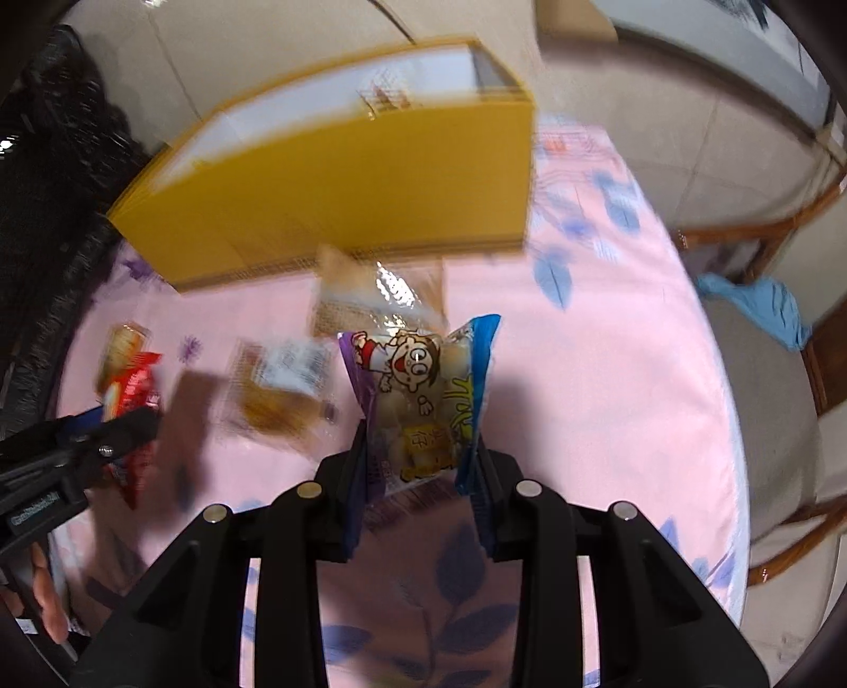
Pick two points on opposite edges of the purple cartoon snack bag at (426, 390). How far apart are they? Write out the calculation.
Real span ≈ 4.8 cm
Endpoints: (419, 332), (437, 473)
Span in the image = √((437 − 419)² + (473 − 332)²) = 142 px
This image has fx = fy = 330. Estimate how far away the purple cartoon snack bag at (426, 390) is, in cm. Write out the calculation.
Distance = focal length × real span / span in the image = 330 × 4.8 / 142 = 11.2 cm
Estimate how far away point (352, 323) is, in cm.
19.1
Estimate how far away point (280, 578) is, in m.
0.047
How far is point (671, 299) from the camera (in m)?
0.179
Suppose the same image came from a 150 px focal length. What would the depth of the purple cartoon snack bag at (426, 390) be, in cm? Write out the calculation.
Distance = focal length × real span / span in the image = 150 × 4.8 / 142 = 5.1 cm
